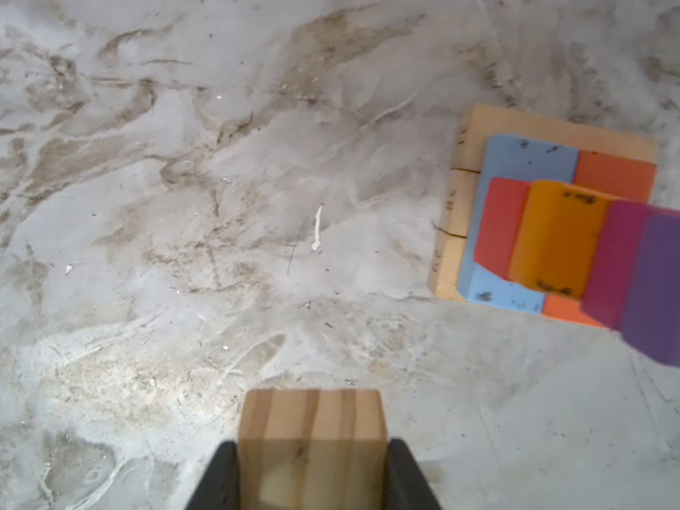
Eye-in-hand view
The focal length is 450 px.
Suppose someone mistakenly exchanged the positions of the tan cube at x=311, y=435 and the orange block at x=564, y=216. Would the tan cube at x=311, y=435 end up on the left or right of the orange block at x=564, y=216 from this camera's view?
right
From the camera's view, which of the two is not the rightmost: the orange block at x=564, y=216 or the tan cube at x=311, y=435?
the tan cube
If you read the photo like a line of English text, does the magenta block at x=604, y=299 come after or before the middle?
after
